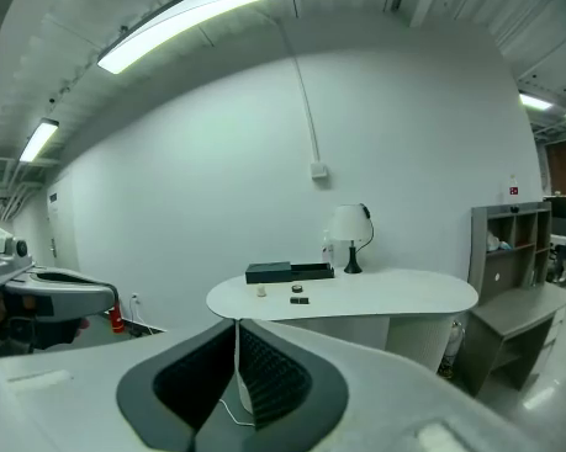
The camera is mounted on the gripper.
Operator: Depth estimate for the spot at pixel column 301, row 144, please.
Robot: That's 108.6 centimetres.
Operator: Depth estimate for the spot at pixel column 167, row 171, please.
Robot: That's 123.5 centimetres.
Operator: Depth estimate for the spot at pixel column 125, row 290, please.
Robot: That's 142.9 centimetres.
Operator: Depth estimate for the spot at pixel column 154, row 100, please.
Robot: That's 119.9 centimetres.
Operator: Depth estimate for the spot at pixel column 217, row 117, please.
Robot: That's 113.9 centimetres.
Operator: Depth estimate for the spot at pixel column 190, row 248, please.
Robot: That's 125.7 centimetres.
